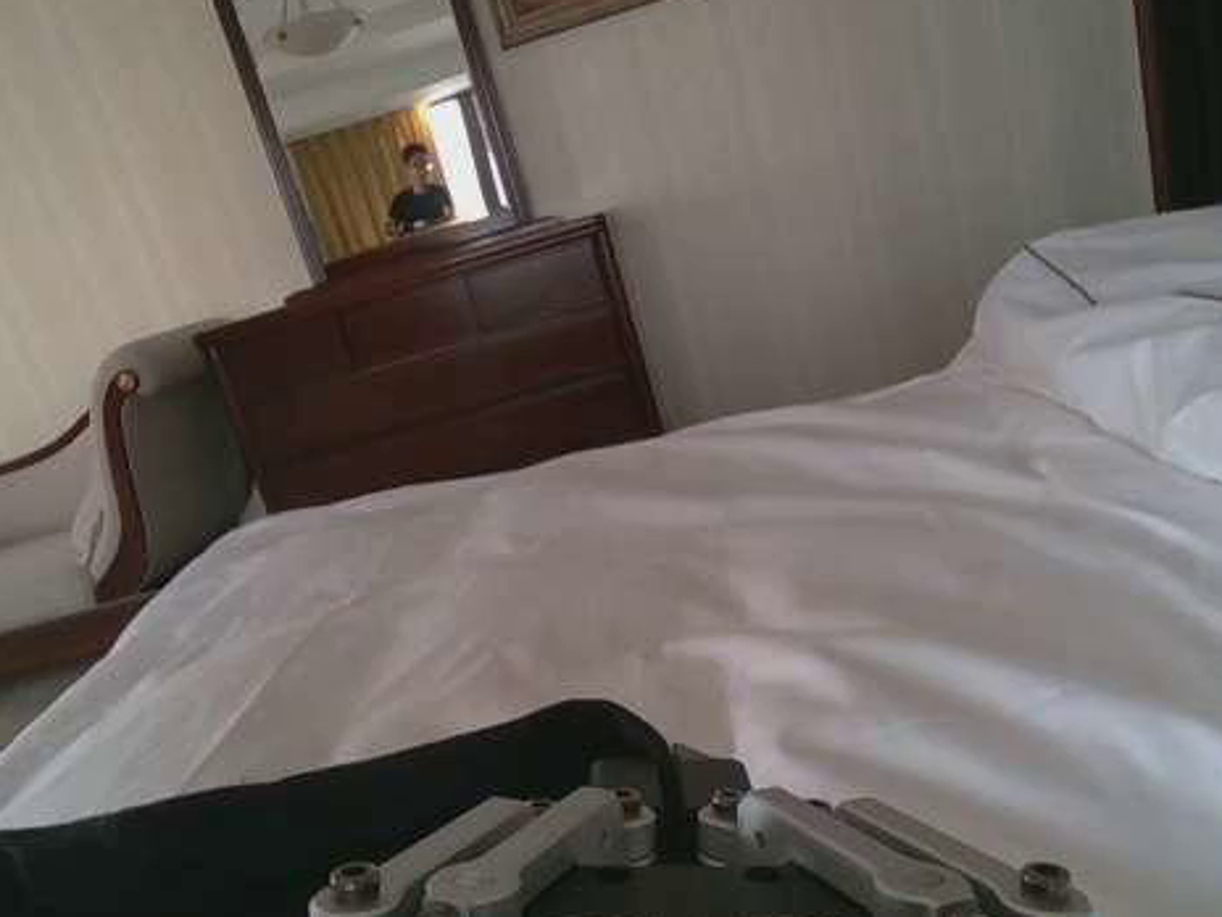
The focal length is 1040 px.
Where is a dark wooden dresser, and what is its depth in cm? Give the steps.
Pixel: (443, 362)
Edge pixels: (230, 409), (626, 312)
Span in the image = sqrt((626 - 230)**2 + (409 - 312)**2) = 408 px
Physical span ~ 113.2 cm
Depth = focal length * physical span / span in the image = 1040 * 113.2 / 408 = 288.5 cm
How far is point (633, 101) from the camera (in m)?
3.00
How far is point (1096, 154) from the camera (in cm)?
299.1
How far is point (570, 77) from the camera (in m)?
2.99
